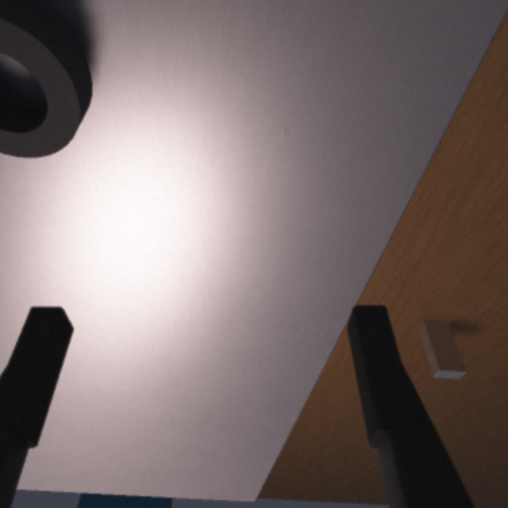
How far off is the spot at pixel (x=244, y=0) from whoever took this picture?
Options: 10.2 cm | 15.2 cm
15.2 cm

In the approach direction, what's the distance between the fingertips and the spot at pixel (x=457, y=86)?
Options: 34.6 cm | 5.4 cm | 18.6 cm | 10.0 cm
10.0 cm

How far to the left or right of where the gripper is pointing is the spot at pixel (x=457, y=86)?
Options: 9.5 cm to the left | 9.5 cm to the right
9.5 cm to the right

